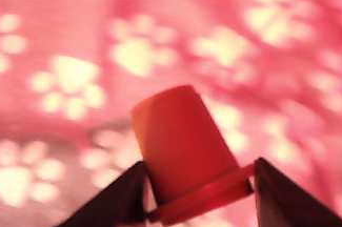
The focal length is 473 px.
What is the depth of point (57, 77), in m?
0.228
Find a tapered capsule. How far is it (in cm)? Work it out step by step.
Pixel: (183, 150)
Endpoints: (162, 91), (208, 211)
Size in the image = √((208 - 162)² + (211 - 91)²) = 129 px
Actual size ≈ 3.3 cm
Distance = focal length · actual size / size in the image = 473 · 3.3 / 129 = 12.1 cm
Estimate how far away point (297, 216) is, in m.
0.093
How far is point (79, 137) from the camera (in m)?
0.224
